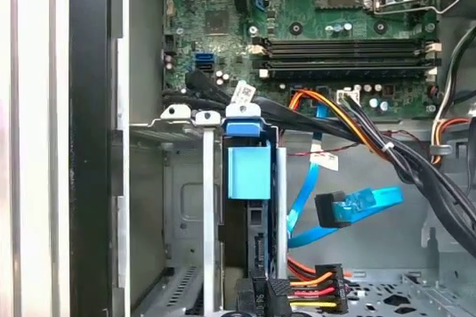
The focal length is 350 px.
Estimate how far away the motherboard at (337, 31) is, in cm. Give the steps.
Physical span ≈ 24.2 cm
Edge pixels: (165, 31), (436, 31)
Span in pixels = 436 − 165 = 271 px
Depth = focal length × physical span / span in pixels = 350 × 24.2 / 271 = 31.3 cm
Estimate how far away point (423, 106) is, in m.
0.31
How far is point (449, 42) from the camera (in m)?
0.32
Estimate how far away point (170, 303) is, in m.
0.23
